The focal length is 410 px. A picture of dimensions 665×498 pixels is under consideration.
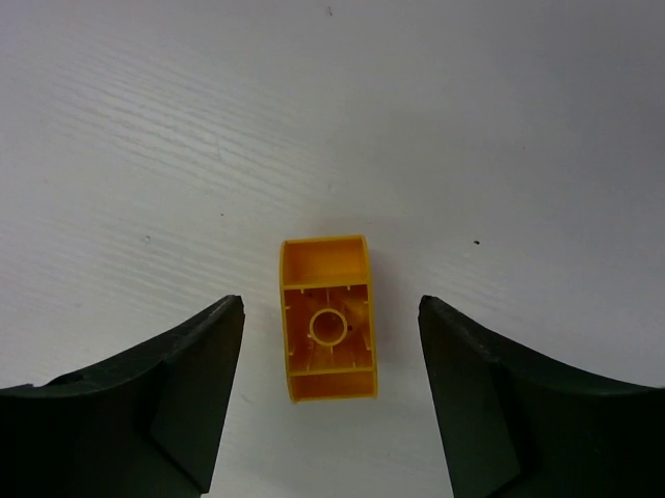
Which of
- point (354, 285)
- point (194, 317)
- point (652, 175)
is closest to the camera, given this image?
point (194, 317)

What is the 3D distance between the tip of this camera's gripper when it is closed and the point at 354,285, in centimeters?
1.2

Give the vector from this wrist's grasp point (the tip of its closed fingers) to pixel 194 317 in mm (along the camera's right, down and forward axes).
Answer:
(-39, 0, -30)

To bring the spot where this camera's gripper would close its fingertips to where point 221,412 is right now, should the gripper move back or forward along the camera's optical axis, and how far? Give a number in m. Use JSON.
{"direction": "back", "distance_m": 0.026}

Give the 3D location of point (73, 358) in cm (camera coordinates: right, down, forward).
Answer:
(-11.7, 5.1, 18.5)

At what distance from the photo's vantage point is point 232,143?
0.604 feet

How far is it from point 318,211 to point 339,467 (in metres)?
0.117

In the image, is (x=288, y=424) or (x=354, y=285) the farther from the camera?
(x=288, y=424)

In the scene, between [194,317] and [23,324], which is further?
[23,324]

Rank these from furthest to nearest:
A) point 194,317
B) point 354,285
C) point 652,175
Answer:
point 652,175
point 354,285
point 194,317

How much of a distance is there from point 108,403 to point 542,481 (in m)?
0.070

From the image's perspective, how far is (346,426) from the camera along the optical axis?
184mm

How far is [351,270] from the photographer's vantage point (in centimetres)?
15.7

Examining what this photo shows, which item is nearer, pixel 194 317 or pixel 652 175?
pixel 194 317

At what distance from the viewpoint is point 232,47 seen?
0.184 m

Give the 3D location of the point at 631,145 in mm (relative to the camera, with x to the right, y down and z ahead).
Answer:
(137, -46, 183)

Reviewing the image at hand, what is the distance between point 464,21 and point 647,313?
15.6 cm

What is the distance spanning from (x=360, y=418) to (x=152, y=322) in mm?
104

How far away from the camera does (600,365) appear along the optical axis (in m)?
0.183

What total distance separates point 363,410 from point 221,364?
8.7cm

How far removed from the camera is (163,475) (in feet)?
0.270

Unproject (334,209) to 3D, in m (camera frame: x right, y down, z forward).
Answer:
(0.002, -0.017, 0.184)

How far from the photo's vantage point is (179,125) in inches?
7.26

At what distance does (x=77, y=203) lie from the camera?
185 millimetres

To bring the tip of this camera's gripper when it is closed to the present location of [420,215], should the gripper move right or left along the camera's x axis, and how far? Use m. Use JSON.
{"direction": "right", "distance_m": 0.041}

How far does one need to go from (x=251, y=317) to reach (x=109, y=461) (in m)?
0.120

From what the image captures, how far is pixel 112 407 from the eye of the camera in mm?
64
